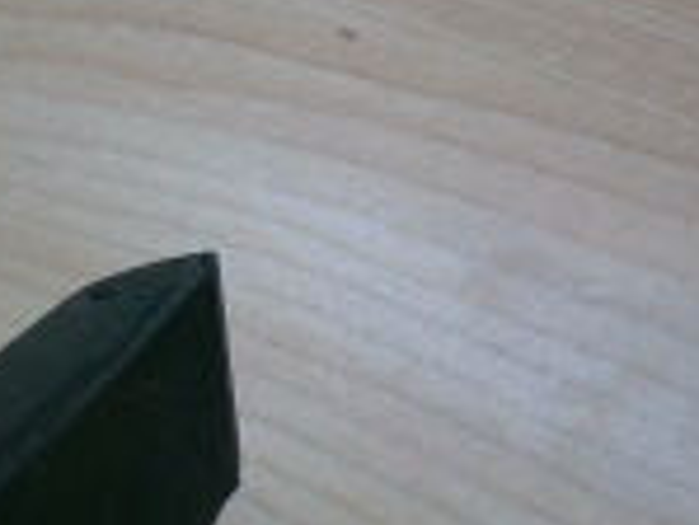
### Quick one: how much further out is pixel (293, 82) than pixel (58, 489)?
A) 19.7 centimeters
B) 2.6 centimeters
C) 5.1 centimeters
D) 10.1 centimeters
D)

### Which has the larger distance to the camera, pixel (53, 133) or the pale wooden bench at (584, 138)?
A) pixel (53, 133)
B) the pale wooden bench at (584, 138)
A)

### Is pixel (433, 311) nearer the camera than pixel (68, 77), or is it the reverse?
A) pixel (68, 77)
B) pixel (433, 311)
B)

